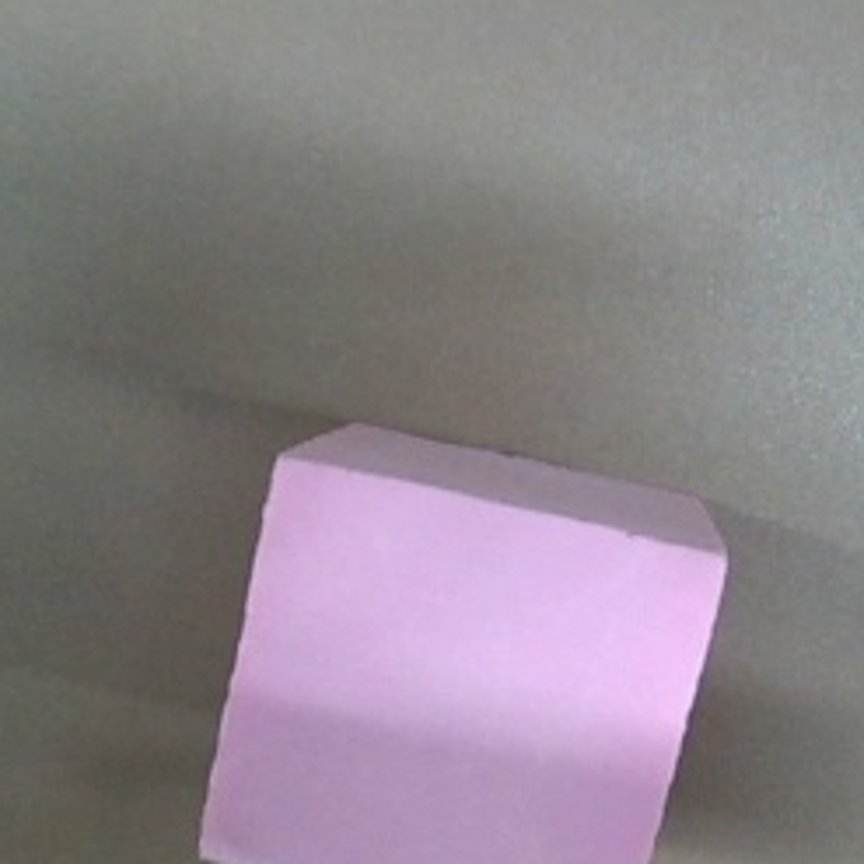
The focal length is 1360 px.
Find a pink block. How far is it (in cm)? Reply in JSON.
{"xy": [477, 631], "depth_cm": 18.6}
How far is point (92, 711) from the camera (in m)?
0.247
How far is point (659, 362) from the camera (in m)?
0.237
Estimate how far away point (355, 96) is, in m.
0.228
